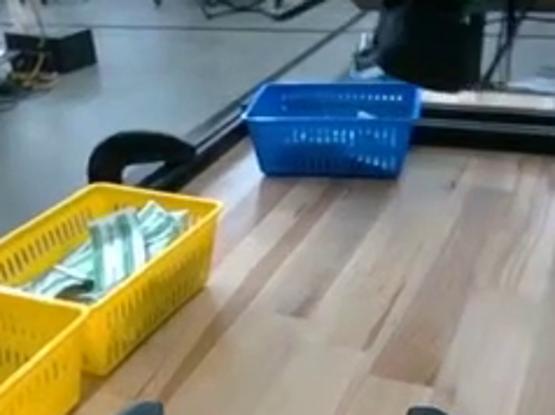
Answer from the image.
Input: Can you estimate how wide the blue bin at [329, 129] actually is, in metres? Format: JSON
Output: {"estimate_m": 0.140}
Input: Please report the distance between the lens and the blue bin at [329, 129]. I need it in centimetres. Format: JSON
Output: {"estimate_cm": 66.2}
